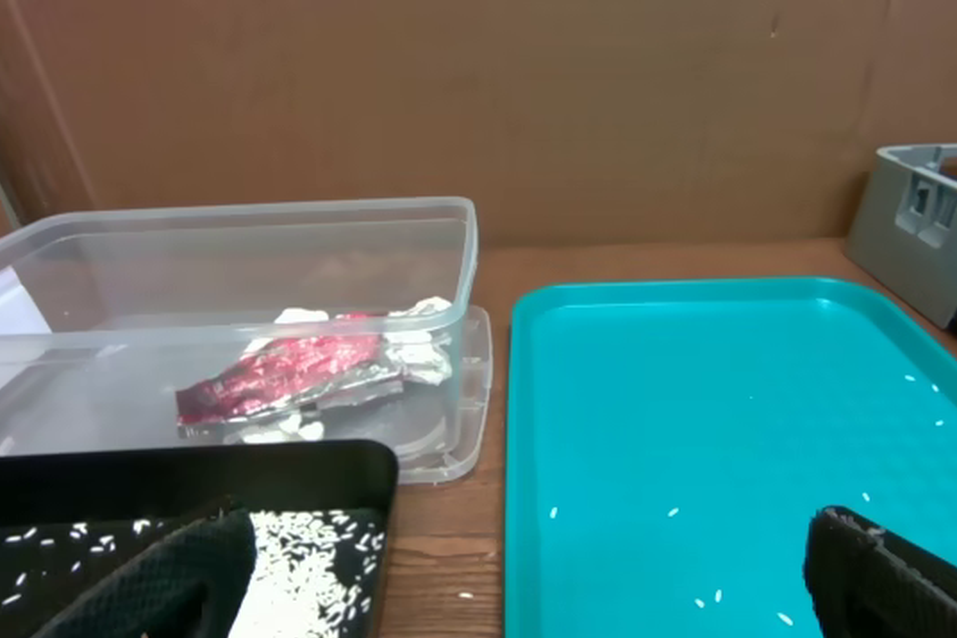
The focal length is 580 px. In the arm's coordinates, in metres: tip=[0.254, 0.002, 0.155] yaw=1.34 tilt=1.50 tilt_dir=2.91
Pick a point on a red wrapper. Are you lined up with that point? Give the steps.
Red wrapper: pixel (263, 385)
Spot straight below the gripper: below the image
Offset right in the image ≈ -0.147 m
Offset up in the image ≈ 0.192 m
Image right, in the arm's axes = (cos(yaw), sin(yaw)) = (cos(1.34), sin(1.34)) = (0.229, 0.973)
Image up, in the arm's axes = (-sin(yaw), cos(yaw)) = (-0.973, 0.229)
Move = offset right × image right + offset up × image up = -0.147 × (0.229, 0.973) + 0.192 × (-0.973, 0.229) = (-0.220, -0.099) m
Target = tip + move = (0.254, 0.002) + (-0.220, -0.099) = (0.034, -0.097) m
Length of the move = √((-0.220)² + (-0.099)²) = 0.241 m
Lined up (within 0.02 m)? 0.241 ≥ 0.02, so no
